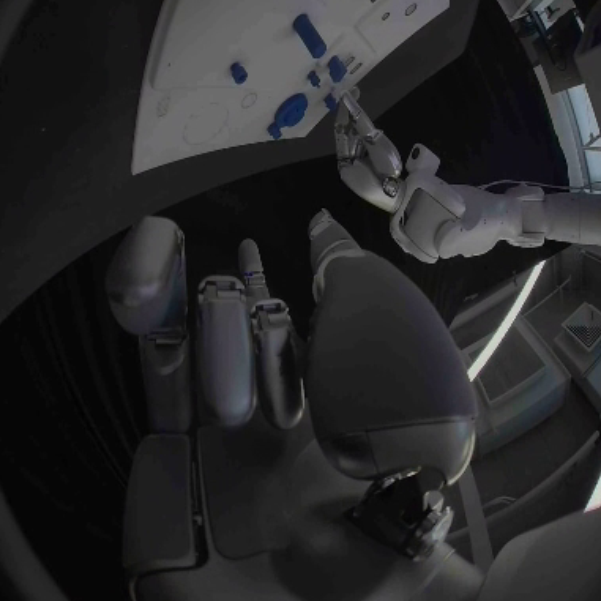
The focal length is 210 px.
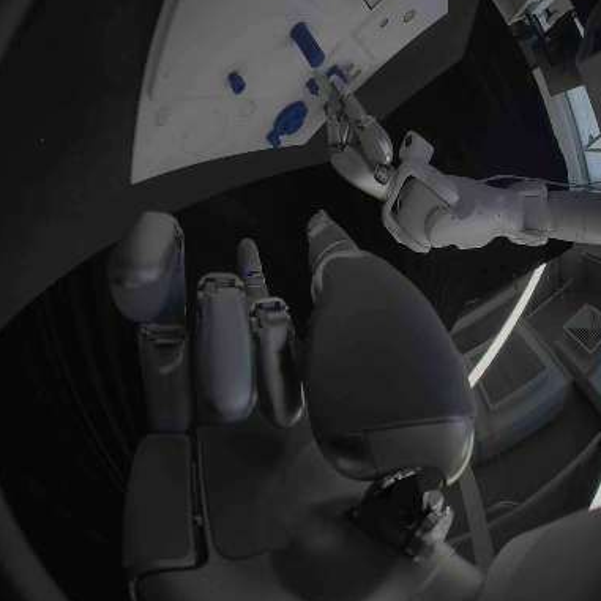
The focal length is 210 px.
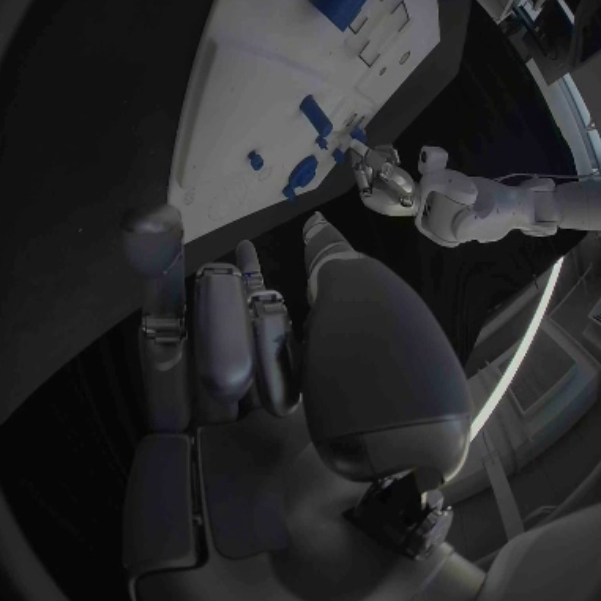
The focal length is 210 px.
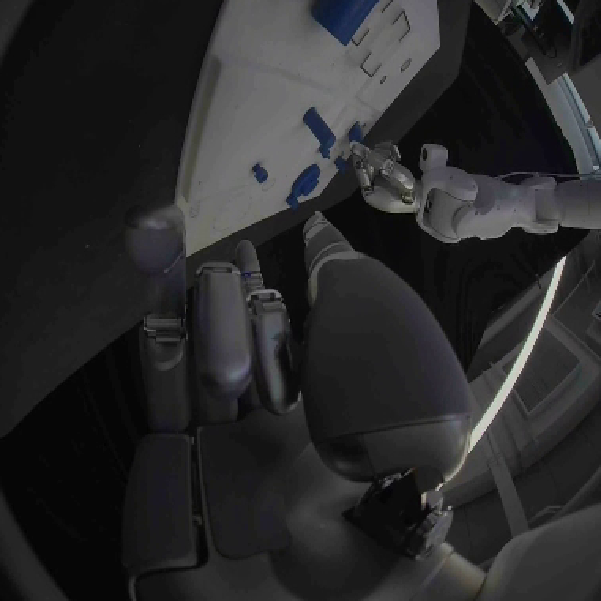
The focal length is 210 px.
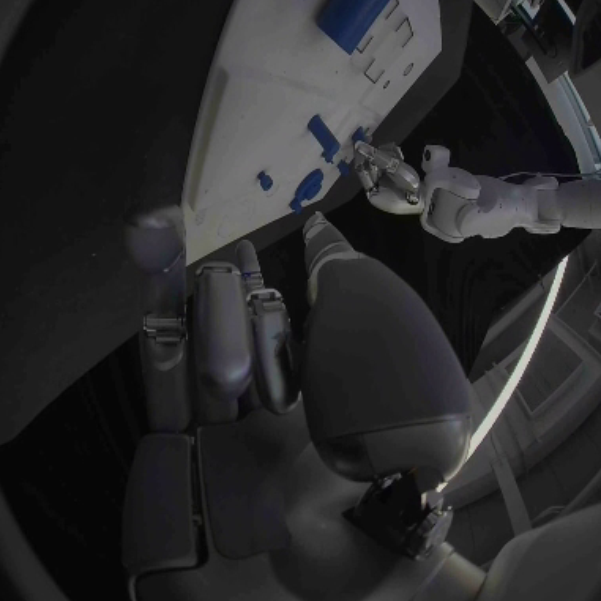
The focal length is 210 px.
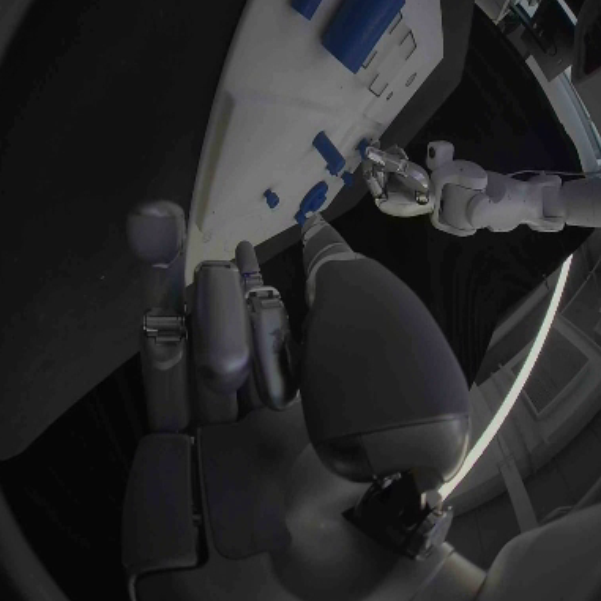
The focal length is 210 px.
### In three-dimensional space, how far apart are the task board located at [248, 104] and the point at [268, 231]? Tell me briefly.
roughly 23.5 cm

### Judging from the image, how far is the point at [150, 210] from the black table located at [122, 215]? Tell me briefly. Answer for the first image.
Roughly 5.8 cm in a straight line.

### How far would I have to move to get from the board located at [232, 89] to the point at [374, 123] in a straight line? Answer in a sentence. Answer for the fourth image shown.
That's roughly 35.9 cm.

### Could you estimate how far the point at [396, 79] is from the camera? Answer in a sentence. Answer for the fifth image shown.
The camera is 22.1 cm from the point at [396, 79].

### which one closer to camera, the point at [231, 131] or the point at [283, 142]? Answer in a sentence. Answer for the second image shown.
The point at [231, 131] is closer to the camera.

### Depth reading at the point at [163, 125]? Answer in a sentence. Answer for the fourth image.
I'd estimate 11.0 cm.

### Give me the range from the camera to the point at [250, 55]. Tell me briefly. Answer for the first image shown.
14.0 cm from the camera.

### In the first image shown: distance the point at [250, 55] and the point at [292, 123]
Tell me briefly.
~17.9 cm

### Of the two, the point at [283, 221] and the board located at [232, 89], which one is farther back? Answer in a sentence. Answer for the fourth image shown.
The point at [283, 221] is the farther one.

